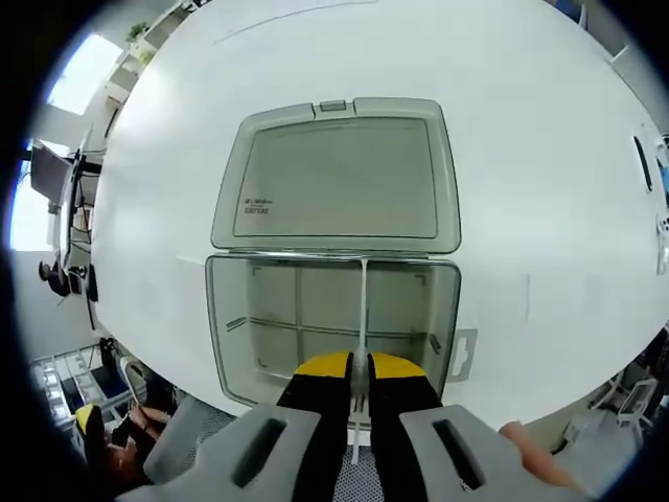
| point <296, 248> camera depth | 138 millimeters |
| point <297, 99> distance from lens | 170 millimeters |
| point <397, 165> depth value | 140 millimeters |
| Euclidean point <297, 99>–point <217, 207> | 127 millimeters |
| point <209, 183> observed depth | 183 millimeters |
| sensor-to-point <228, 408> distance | 184 millimeters |
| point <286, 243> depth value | 141 millimeters |
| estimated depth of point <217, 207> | 140 millimeters |
